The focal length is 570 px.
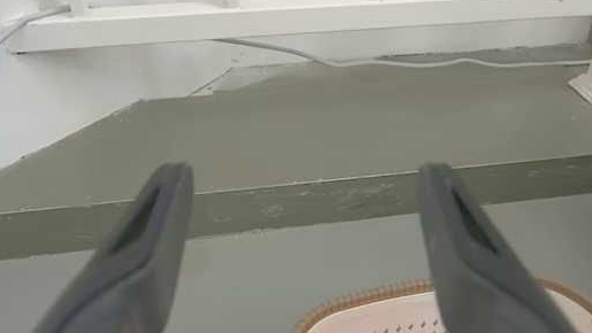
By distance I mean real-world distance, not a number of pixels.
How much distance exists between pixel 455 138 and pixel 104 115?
52.2 cm

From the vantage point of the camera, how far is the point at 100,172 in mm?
740

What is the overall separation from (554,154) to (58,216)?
25.97 inches

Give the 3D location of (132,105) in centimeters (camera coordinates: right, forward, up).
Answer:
(-25.6, 88.0, 9.8)

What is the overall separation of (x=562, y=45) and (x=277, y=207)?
654mm

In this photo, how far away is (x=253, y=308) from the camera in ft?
2.160

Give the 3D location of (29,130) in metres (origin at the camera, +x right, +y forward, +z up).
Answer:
(-0.362, 0.754, 0.050)

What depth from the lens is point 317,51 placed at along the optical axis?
3.227 ft

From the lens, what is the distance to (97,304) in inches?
2.91

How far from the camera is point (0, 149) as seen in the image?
28.65 inches

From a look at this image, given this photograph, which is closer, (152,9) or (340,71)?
(152,9)

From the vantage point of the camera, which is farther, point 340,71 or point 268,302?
point 340,71

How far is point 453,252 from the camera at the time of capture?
0.083 m

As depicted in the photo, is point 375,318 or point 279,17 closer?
point 375,318

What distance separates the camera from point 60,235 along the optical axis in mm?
707

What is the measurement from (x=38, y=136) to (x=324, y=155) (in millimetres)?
396

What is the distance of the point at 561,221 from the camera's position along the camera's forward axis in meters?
0.765

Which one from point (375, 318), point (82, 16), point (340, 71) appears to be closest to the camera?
point (375, 318)

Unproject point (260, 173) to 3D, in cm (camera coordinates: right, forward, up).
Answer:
(-4.6, 74.2, -0.9)

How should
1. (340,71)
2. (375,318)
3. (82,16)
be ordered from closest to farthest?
(375,318) < (82,16) < (340,71)

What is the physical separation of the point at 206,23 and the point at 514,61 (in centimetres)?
57.5

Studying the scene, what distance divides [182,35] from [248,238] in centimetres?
27.9

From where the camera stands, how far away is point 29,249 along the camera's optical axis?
0.711 metres
